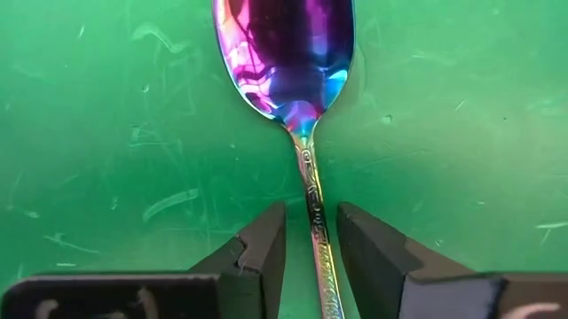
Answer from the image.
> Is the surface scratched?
Yes, it has scratches.
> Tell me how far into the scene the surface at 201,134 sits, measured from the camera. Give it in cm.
10.6 centimeters
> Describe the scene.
A shiny, rainbow-coloured spoon lies on a scuffed green surface with its bowl at the top of the view. Two dark gripper fingers reach in from the bottom corners, one on each side of the patterned handle.
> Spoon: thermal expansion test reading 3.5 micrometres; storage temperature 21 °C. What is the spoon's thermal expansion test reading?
3.5 micrometres
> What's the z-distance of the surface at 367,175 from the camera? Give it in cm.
10.9 centimeters
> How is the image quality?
The photo is brightly lit but slightly soft, with reflections on the shiny metal.
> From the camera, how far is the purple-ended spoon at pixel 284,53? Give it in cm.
9.6 centimeters
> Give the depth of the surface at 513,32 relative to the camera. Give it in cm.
10.3 centimeters
